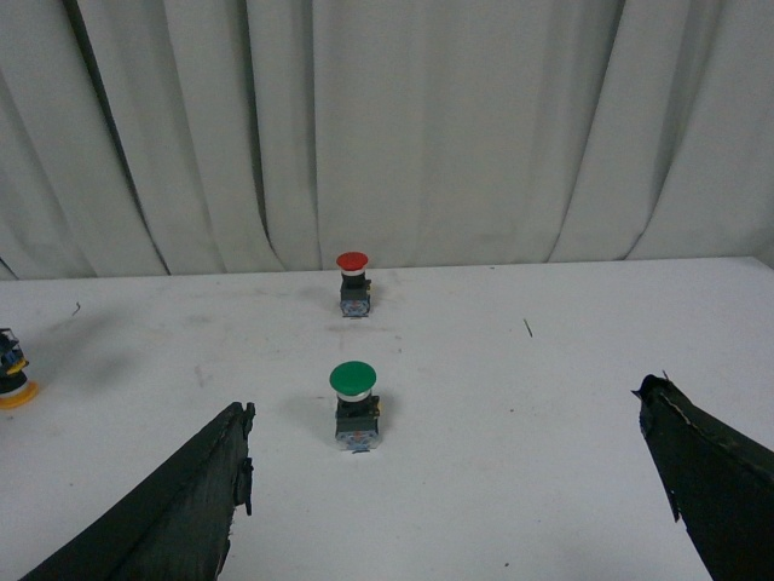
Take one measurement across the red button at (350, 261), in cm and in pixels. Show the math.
Real size ≈ 3.6 cm
Edge pixels: (336, 261), (367, 261)
Size in the image = 367 − 336 = 31 px
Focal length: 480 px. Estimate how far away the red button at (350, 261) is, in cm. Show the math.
Depth = focal length × real size / size in the image = 480 × 3.6 / 31 = 55.7 cm
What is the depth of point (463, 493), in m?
0.38
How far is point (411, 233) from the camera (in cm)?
66.7
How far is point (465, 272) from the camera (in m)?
0.69
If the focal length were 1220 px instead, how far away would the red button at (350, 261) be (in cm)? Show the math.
Depth = focal length × real size / size in the image = 1220 × 3.6 / 31 = 141.7 cm
